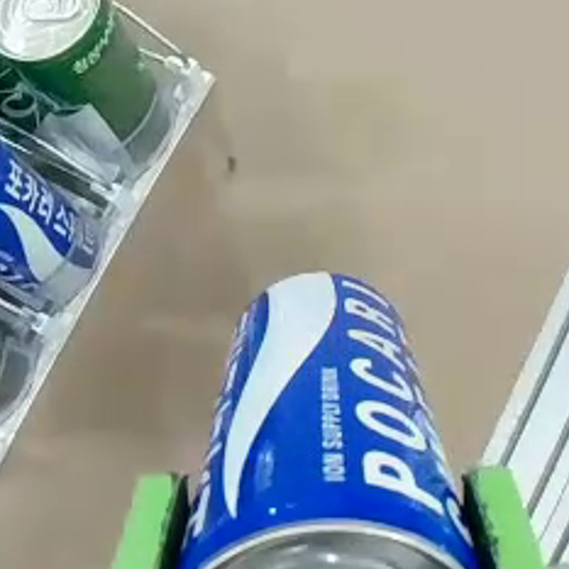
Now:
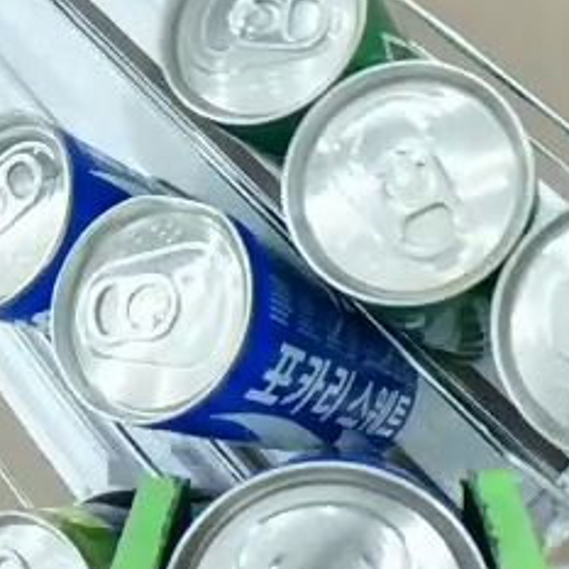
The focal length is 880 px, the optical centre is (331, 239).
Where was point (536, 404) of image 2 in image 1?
[4, 43]
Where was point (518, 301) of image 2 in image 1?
out of view
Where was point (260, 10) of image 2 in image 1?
out of view
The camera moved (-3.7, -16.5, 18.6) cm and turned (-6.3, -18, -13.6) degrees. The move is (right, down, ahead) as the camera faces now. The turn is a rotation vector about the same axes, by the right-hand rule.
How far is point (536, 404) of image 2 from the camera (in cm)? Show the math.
In image 1: (4, 43)
Lens distortion: too large to triangulate
Depth ≈ 16.0 cm
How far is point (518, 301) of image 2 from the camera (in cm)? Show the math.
In image 1: out of view, so can't triangulate
Depth ≈ 16.4 cm
